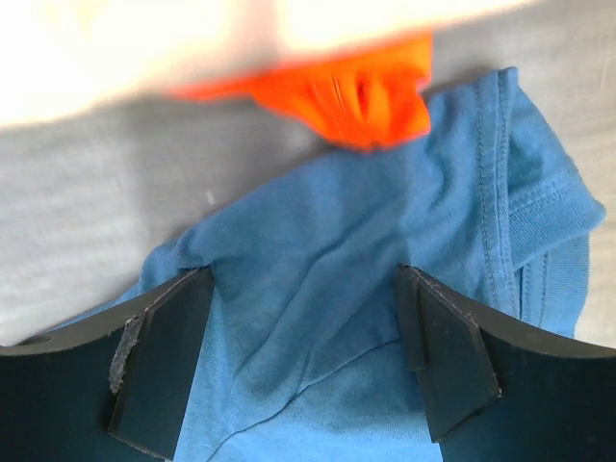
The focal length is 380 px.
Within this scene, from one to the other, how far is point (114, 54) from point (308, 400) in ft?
0.436

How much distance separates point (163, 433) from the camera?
105 millimetres

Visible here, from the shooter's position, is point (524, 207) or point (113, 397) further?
point (524, 207)

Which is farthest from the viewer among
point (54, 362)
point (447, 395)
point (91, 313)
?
point (91, 313)

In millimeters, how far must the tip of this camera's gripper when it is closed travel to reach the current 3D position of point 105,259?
80

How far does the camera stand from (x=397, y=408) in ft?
0.466

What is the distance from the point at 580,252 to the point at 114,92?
17.1 centimetres

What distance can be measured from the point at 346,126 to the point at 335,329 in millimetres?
75

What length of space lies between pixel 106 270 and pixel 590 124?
195 mm

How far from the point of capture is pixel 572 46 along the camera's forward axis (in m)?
0.131

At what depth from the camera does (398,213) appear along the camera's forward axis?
0.136 meters

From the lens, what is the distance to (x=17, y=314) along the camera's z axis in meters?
0.158

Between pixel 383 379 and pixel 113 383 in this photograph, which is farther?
pixel 383 379

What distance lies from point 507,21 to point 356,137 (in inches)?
2.67

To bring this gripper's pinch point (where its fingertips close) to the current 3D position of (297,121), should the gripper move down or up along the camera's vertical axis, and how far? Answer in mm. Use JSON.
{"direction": "up", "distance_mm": 58}

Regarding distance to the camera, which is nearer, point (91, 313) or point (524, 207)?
point (524, 207)

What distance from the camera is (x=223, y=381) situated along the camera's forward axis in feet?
0.483

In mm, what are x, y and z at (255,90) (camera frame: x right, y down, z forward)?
(-17, -44, 117)

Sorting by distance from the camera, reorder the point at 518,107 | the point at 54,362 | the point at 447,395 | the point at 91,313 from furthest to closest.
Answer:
the point at 91,313
the point at 518,107
the point at 447,395
the point at 54,362

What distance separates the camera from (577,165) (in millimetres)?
142

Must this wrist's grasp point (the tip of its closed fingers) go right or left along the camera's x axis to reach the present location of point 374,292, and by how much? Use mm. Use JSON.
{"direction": "right", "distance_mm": 28}

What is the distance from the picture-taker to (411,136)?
121 millimetres

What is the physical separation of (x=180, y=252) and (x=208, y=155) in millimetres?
37

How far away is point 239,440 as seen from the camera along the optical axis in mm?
149

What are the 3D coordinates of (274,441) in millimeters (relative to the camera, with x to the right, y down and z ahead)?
(-14, 84, 149)

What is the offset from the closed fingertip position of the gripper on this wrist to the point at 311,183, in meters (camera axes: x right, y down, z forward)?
(0.003, -0.035, -0.014)

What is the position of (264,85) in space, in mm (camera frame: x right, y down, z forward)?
(-14, -45, 116)
